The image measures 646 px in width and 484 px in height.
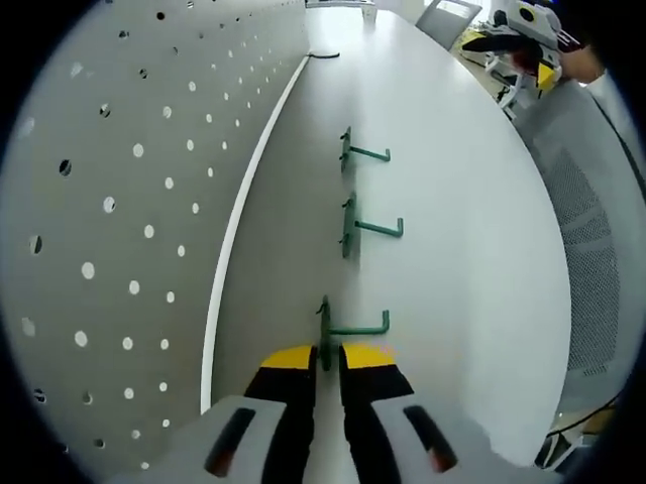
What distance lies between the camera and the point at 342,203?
15.7cm

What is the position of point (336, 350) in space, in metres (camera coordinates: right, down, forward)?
(0.007, 0.065, 0.122)

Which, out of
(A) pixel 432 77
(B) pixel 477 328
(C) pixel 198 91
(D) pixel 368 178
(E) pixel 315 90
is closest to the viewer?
(C) pixel 198 91

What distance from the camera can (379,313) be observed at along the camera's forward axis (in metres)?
0.129

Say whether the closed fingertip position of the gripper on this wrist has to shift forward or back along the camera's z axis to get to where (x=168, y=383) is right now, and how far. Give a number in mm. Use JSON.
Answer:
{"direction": "back", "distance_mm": 50}

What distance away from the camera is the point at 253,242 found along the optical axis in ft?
0.492

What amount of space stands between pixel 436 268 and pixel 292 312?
10.3 centimetres

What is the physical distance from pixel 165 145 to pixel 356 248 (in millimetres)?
131

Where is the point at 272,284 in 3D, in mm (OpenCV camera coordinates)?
(-36, 26, 139)

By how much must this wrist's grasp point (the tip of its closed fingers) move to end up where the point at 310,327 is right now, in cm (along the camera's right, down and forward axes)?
(-0.7, 0.0, 0.4)

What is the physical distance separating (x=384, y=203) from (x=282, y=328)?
4.53 inches

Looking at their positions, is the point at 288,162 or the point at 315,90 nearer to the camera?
the point at 288,162

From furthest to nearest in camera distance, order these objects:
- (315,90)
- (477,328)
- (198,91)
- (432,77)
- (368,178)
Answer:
(432,77)
(315,90)
(368,178)
(477,328)
(198,91)

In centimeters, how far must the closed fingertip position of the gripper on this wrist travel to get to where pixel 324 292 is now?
2.3

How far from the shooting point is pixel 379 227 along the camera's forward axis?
0.481 feet

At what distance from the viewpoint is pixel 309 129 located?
19.0 cm

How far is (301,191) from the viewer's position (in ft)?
0.535

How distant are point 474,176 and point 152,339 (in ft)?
0.889

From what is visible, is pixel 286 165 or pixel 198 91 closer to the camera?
pixel 198 91

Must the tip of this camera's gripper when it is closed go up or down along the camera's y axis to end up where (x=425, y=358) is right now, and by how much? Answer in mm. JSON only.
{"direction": "down", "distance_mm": 23}

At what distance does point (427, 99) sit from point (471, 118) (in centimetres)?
6.7

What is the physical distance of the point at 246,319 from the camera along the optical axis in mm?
131

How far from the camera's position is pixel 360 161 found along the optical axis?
171mm

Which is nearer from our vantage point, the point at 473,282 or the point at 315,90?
the point at 473,282

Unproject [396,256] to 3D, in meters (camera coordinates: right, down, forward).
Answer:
(0.048, 0.007, 0.141)

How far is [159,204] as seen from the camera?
76mm

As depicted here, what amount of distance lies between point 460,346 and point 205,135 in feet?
0.703
